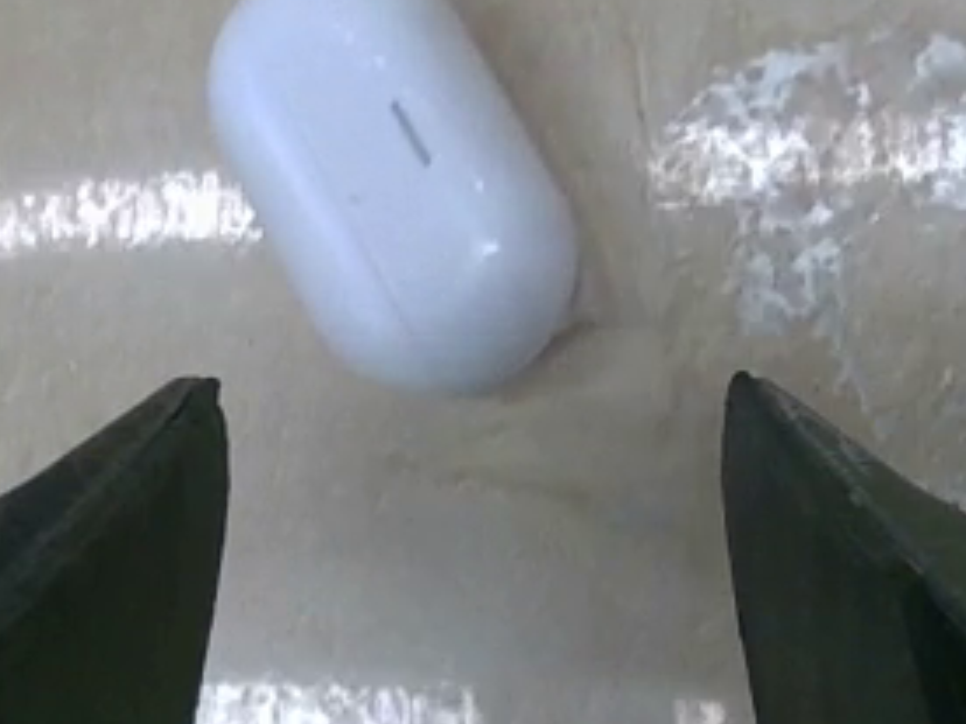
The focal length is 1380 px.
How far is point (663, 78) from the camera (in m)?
0.201
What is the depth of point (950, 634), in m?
0.079
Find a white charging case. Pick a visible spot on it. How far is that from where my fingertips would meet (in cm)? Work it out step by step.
Where the fingertips would meet: at (469, 411), depth ≈ 14.9 cm
White charging case: at (411, 208), depth ≈ 18.5 cm
Ahead = object depth − fingertip depth = 18.5 − 14.9 = 3.6 cm
Right of the fingertips ≈ -0.8 cm
Down from the fingertips ≈ -2.3 cm
Straight-line distance = √(ahead² + right² + down²) = √(3.6² + (-0.8)² + (-2.3)²) = 4.3 cm
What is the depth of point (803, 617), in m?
0.110
